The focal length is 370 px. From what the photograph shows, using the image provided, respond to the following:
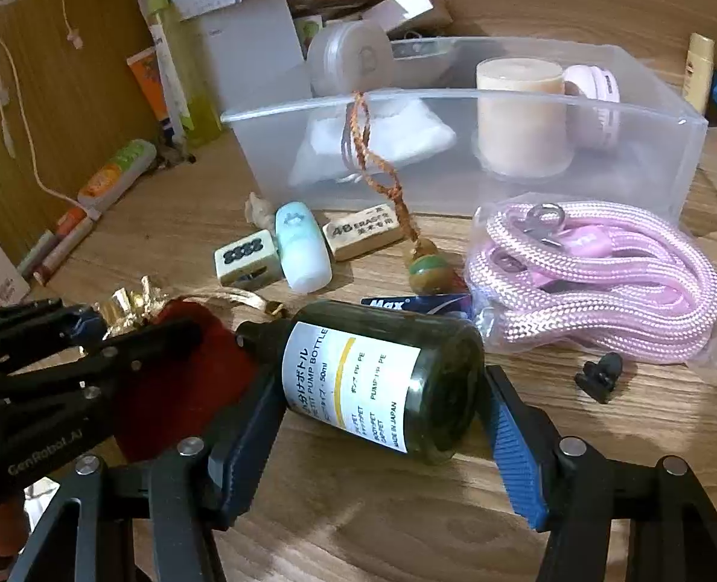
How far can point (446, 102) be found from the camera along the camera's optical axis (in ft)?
0.484

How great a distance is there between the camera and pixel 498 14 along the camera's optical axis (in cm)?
29.9

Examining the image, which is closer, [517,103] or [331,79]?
[517,103]

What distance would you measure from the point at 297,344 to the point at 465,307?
2.93 inches

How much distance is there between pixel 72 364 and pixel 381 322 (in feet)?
0.389

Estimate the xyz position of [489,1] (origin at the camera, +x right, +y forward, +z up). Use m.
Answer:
(0.136, 0.291, 0.310)

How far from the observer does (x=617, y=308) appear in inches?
4.43

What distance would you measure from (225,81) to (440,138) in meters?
0.316

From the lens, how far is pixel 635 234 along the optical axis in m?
0.137

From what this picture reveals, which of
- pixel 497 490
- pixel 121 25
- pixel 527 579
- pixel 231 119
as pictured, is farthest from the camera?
pixel 121 25

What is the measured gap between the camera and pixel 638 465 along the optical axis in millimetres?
62

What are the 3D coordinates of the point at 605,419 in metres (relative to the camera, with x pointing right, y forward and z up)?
(0.089, 0.108, -0.048)

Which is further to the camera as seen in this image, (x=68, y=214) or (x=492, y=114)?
(x=68, y=214)

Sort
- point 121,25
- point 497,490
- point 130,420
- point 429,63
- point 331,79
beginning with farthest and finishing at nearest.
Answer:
point 121,25, point 429,63, point 331,79, point 130,420, point 497,490

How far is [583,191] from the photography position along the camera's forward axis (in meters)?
0.155

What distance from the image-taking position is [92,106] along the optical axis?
12.17 inches

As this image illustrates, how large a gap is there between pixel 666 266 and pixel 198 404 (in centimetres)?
21.1

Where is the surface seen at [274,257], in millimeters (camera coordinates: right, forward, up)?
(-43, 186, 17)

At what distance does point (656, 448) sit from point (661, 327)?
4.6 centimetres

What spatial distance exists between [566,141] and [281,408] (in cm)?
15.8

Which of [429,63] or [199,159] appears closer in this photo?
[429,63]

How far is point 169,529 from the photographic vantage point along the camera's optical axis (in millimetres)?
50

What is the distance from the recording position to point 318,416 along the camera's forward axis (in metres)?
0.102
